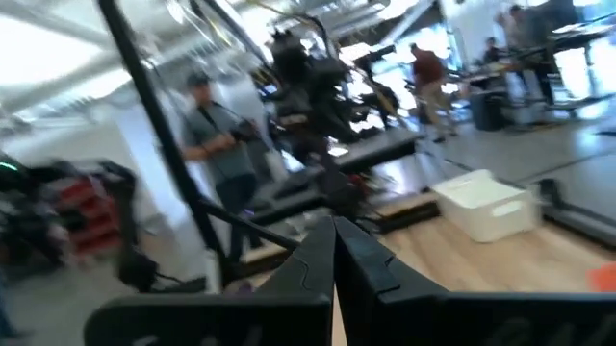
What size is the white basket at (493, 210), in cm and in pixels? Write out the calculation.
Actual size ≈ 18.3 cm
Edge pixels: (446, 217), (530, 192)
Apparent size = sqrt((530 - 446)^2 + (217 - 192)^2) = 88 px
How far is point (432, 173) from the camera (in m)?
3.715
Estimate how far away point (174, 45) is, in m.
3.813
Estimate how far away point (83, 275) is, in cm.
325.0
